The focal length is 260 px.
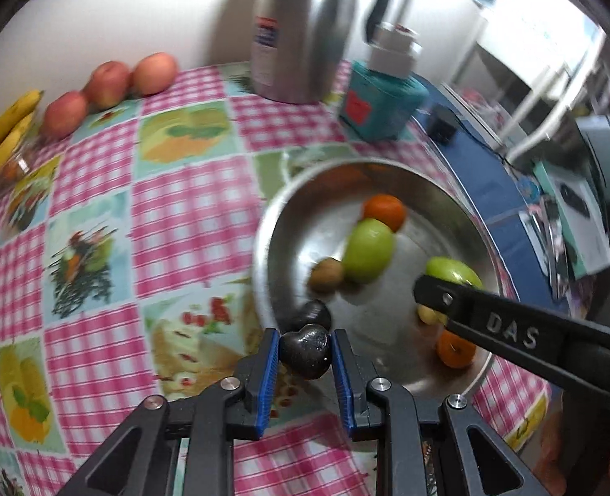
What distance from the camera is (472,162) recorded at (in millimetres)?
339

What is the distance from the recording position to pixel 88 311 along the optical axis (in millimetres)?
157

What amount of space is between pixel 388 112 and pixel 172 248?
0.26 meters

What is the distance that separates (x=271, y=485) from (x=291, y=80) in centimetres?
41.7

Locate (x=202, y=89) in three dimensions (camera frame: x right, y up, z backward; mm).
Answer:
(-147, 234, -300)

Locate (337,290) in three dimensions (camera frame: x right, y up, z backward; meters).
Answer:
(0.027, -0.034, -0.206)

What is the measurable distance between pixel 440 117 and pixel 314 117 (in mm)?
191

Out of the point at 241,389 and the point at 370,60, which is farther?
the point at 370,60

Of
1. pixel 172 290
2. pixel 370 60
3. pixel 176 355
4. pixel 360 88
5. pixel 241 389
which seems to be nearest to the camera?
pixel 241 389

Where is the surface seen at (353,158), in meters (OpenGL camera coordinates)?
(0.046, 0.084, -0.228)

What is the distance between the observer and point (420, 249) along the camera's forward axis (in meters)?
0.24

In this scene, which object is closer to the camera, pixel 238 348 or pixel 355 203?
pixel 238 348

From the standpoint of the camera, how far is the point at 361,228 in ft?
0.64

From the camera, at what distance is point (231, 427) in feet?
0.19

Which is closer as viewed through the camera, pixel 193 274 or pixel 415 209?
pixel 193 274

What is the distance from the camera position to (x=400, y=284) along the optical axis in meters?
0.22

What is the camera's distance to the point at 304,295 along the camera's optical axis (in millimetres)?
198

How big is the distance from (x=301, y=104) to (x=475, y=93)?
48.2 cm

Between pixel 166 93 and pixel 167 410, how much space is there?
402mm

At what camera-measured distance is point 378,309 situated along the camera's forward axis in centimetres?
20.5

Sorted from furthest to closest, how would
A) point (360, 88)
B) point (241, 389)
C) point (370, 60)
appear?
point (360, 88) → point (370, 60) → point (241, 389)

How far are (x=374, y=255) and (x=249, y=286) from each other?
0.10 metres

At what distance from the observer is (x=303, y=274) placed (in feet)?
0.67
